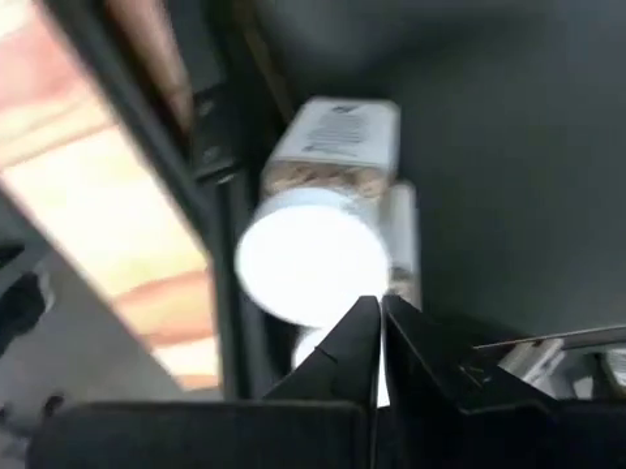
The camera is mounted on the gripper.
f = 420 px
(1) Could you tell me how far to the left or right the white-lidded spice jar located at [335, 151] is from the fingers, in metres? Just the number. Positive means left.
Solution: +0.012
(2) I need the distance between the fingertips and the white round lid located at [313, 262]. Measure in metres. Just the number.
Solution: 0.031
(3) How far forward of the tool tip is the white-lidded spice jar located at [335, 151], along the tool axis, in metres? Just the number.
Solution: 0.055
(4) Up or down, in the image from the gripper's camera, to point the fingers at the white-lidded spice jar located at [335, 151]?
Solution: up
